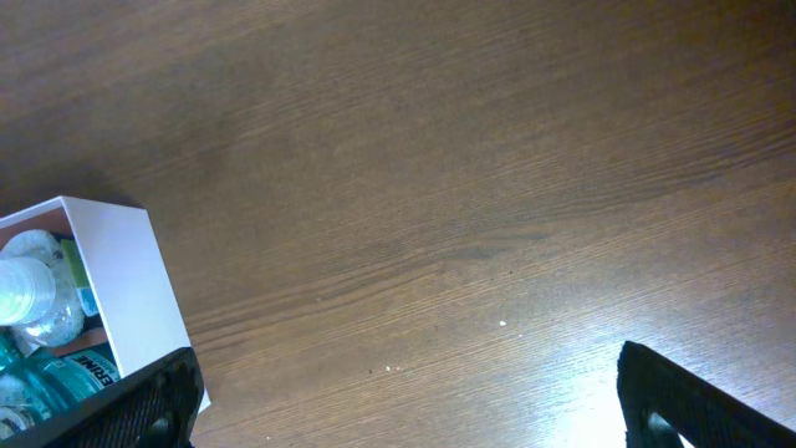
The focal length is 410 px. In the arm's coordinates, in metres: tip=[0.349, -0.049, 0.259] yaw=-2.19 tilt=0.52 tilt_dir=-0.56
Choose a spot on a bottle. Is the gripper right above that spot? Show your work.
Bottle: at (42, 310)
Spot straight below the gripper: (405, 290)
Error right in the picture ~ -0.232 m
Error up in the picture ~ -0.007 m
Picture right, in the arm's axes = (cos(yaw), sin(yaw)) = (cos(-2.19), sin(-2.19)) = (-0.580, -0.814)
Picture up, in the arm's axes = (-sin(yaw), cos(yaw)) = (0.814, -0.580)
Move = error right * picture right + error up * picture up = -0.232 * (-0.580, -0.814) + (-0.007) * (0.814, -0.580) = (0.129, 0.193) m
New position = tip + move = (0.349, -0.049) + (0.129, 0.193) = (0.478, 0.144) m
Length of the move = sqrt(0.129**2 + 0.193**2) = 0.232 m
Lined up (within 0.02 m)? 0.232 >= 0.02, so no
